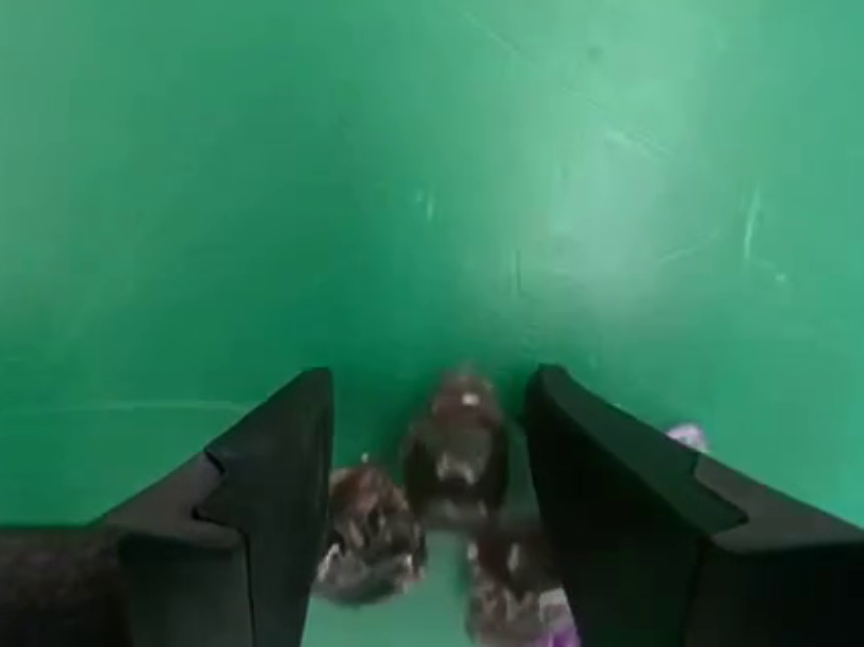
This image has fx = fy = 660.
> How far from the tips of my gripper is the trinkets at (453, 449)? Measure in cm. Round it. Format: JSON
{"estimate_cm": 1}
